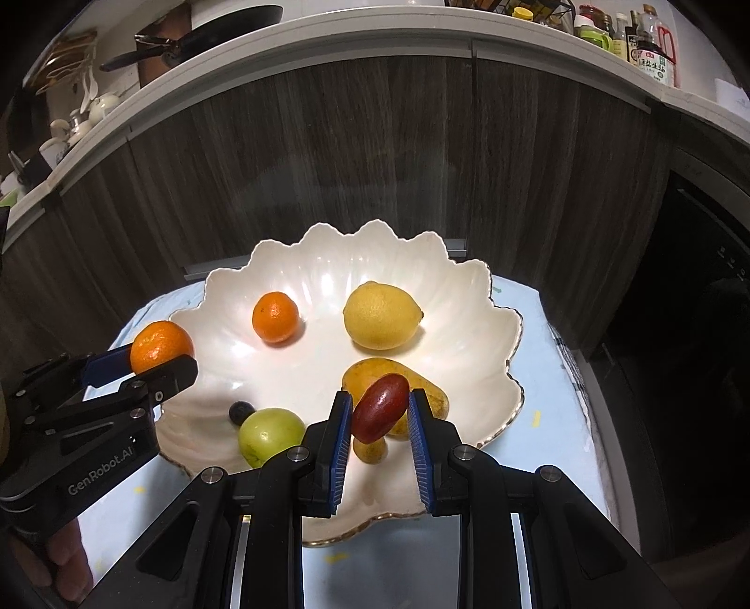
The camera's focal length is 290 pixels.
Query: Estimate how far from the lens the dark red oval fruit at pixel (381,406) is.
Result: around 114 mm
Query: Tell me if the small mandarin would slide into a 23 mm opening without touching the sides. True or false?
Result: false
Query: Which is further into the scene, the lemon or the green fruit at pixel (269,433)?
Result: the lemon
